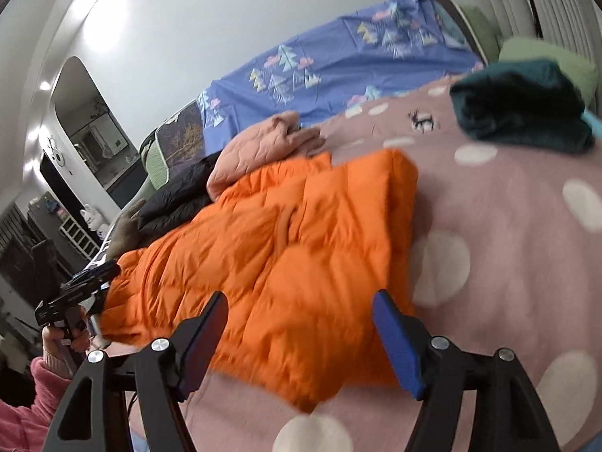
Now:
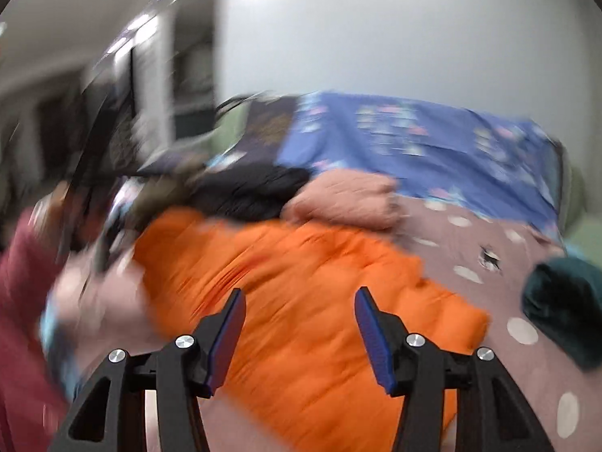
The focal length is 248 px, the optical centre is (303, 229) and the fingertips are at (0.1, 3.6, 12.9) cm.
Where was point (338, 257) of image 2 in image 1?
[252, 196]
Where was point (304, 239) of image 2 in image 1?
[223, 200]
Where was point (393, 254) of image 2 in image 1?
[297, 163]
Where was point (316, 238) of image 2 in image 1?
[232, 193]
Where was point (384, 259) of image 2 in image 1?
[289, 172]
